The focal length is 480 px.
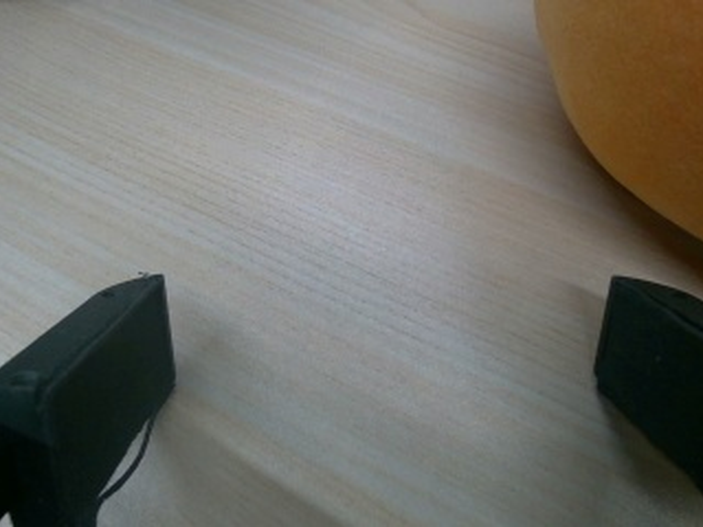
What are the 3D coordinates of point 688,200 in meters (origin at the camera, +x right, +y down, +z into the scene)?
(0.064, -0.012, 0.091)

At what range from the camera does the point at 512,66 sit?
0.146 meters

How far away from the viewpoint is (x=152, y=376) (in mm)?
78

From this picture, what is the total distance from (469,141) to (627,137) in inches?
1.80

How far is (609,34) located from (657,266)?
0.059m

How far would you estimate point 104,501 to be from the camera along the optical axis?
9.1 cm

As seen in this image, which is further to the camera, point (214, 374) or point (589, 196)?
point (589, 196)

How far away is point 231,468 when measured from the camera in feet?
0.311

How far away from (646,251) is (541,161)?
3.5 cm

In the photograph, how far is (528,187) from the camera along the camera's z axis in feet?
0.414

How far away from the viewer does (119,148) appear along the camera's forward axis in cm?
13.1

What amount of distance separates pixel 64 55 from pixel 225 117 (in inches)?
2.35

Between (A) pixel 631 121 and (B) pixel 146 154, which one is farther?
(B) pixel 146 154

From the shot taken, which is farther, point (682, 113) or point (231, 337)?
point (231, 337)

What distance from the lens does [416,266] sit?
11.5cm

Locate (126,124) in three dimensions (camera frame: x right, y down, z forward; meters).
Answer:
(-0.065, -0.040, 0.135)

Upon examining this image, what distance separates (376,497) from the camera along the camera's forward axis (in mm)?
93

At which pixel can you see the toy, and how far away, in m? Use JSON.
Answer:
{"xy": [693, 113], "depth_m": 0.079}
